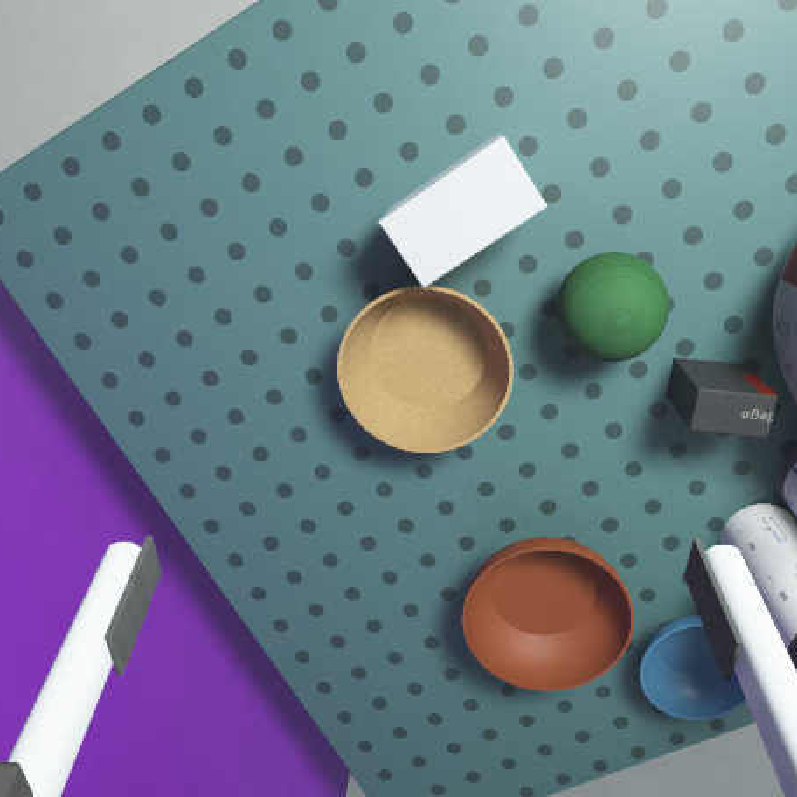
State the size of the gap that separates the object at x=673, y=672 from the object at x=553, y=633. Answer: about 2.2 cm
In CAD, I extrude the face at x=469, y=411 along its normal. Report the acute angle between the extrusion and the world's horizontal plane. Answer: about 21°
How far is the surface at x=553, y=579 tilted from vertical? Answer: about 90°
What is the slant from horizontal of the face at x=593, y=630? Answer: about 45°
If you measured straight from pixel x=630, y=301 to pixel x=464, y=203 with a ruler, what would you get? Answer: about 10.9 cm
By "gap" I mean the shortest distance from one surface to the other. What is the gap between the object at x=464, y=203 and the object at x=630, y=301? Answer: about 4.5 cm
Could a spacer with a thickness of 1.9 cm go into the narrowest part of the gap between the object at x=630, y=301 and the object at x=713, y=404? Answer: yep
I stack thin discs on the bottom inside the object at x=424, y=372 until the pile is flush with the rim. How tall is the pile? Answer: about 3.9 cm
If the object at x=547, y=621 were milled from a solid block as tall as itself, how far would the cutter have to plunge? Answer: about 3.6 cm
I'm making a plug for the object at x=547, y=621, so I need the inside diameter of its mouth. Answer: about 11.4 cm
